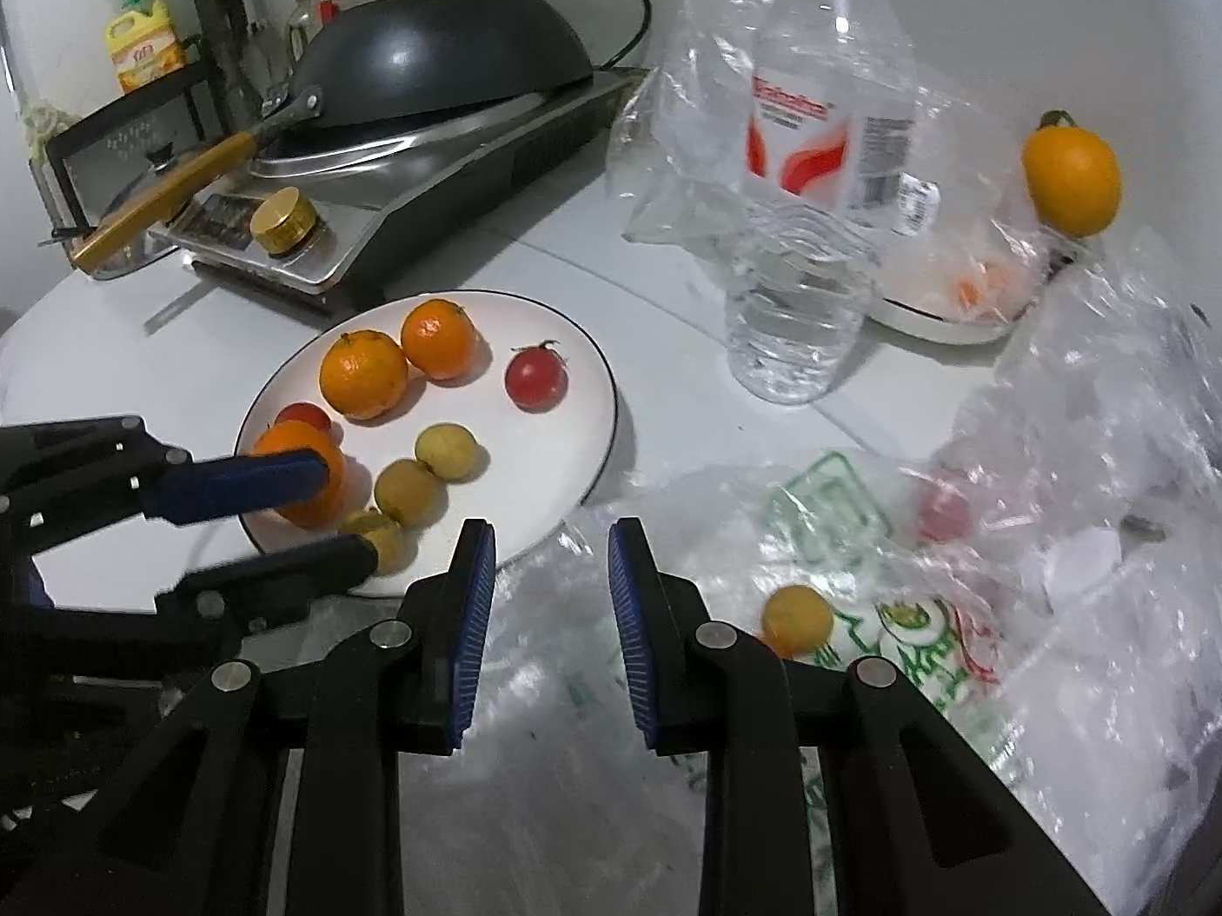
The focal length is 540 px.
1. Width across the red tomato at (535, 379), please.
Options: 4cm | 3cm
3cm
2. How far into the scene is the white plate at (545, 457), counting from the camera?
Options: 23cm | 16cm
23cm
